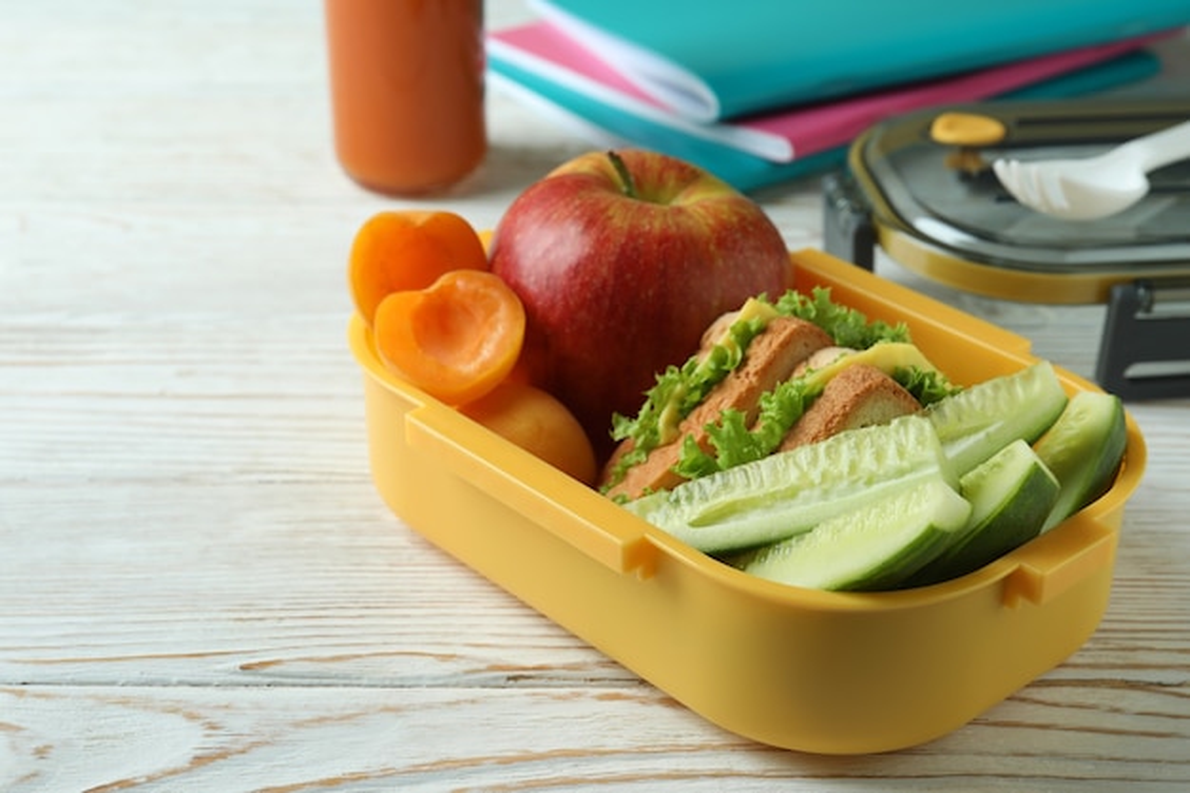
The cucumber slice at column 797, row 487 and the pink notebook at column 778, row 124: distance?
[A] 34.7 centimetres [B] 17.0 centimetres
A
Depth to the sandwich at column 767, row 390, please.
[A] 60.6 centimetres [B] 106.8 centimetres [C] 188.1 centimetres
A
Between the cucumber slice at column 797, row 487 and the pink notebook at column 778, row 124, how much farther out is the latter?
[A] 32.5 centimetres [B] 22.8 centimetres
A
